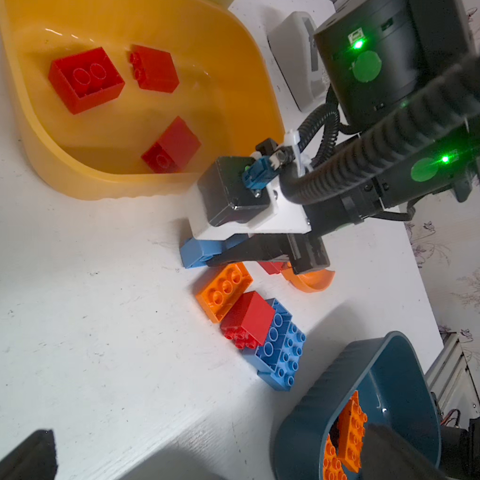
(1) For this frame, decide whether the end effector is aligned with the yellow tub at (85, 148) to within 5 centimetres.
Solution: no
(2) Measured only along the gripper's pointing direction, how far away from the fingertips is the yellow tub? Give it in cm.
Solution: 21.1
